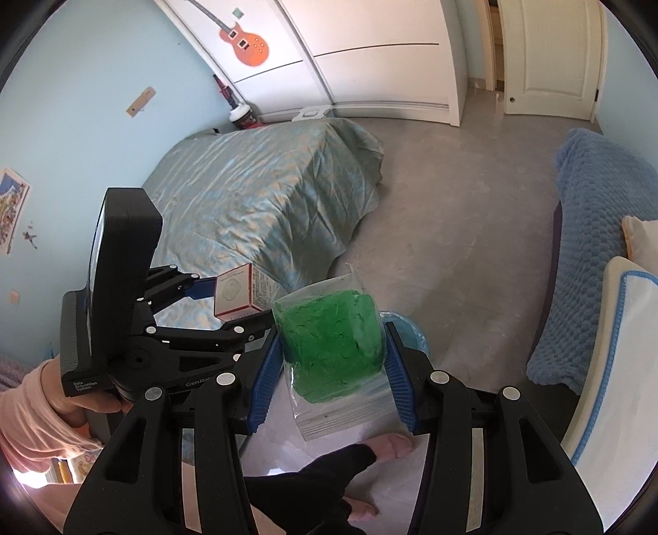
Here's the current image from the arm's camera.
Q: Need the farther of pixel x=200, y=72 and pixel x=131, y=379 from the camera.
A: pixel x=200, y=72
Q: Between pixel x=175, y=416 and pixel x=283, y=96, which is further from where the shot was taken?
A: pixel x=283, y=96
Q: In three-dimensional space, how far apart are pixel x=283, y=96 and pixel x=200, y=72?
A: 72.1 centimetres
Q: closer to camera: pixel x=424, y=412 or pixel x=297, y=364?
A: pixel x=424, y=412
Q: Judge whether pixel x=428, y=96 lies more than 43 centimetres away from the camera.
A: yes
